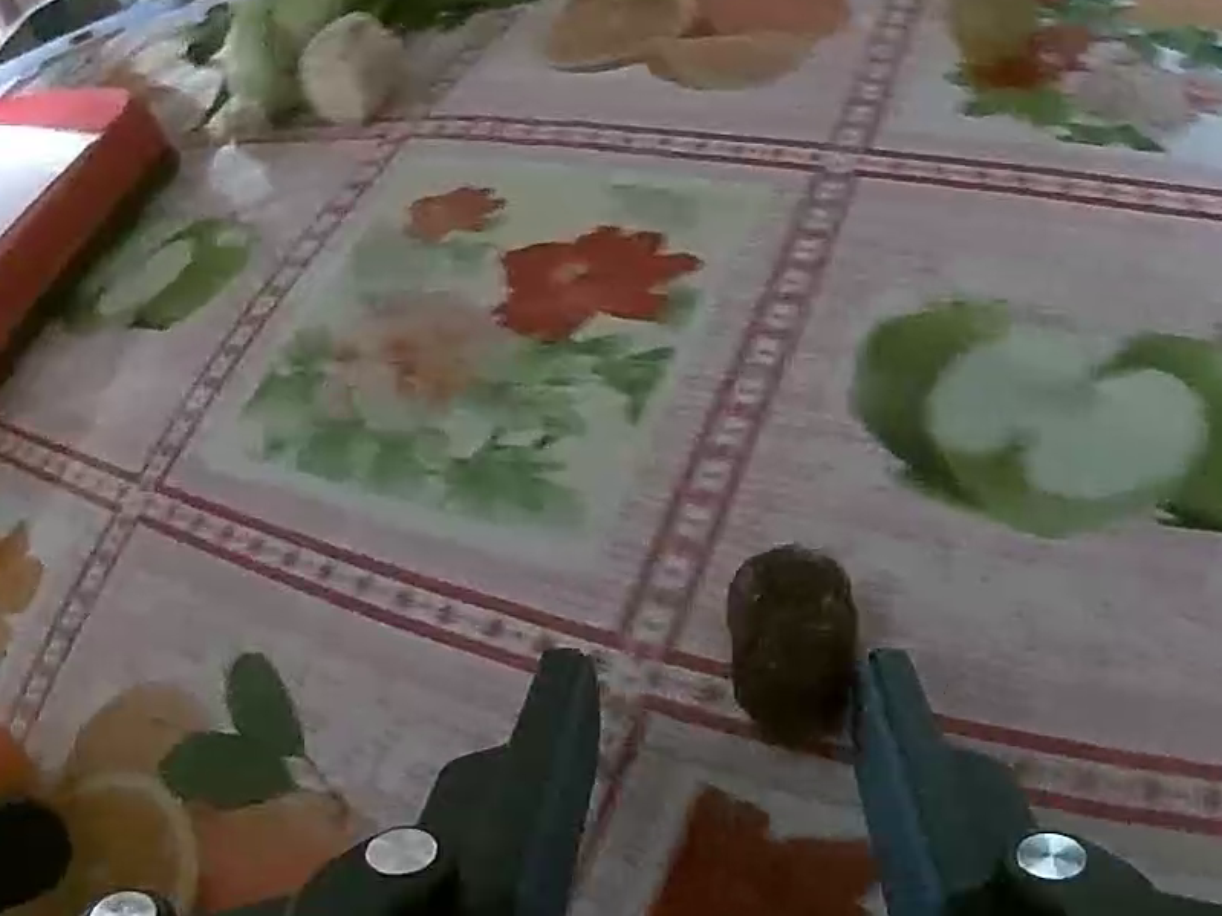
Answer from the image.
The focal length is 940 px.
### Quick check: width of the small dark brown fruit at x=793, y=604? Reply in plain English.
Probably around 1.7 cm.

### Need the farther of the small dark brown fruit at x=793, y=604 and the red-rimmed tray from the camera. Reply in plain English.
The red-rimmed tray is the more distant one.

### how long the small dark brown fruit at x=793, y=604 is? Reply in plain English.
Somewhere around 3.0 cm.

